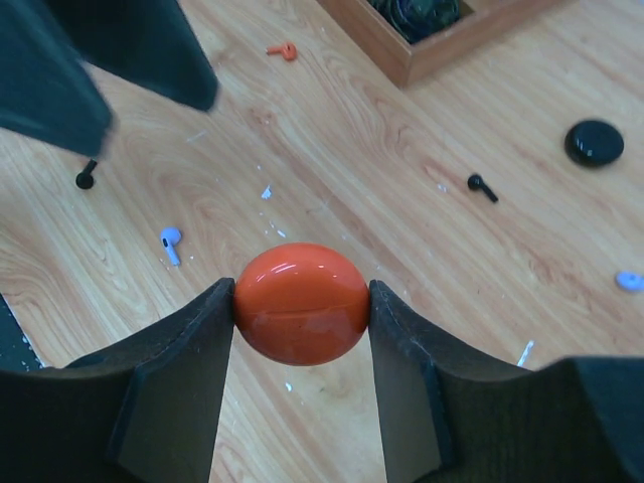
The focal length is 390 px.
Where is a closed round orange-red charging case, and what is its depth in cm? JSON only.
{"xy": [302, 302], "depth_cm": 12.8}
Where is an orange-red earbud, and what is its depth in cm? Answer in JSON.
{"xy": [283, 50], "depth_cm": 40.9}
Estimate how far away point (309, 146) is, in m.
0.37
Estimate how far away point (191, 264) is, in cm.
33.1
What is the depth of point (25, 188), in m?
0.35
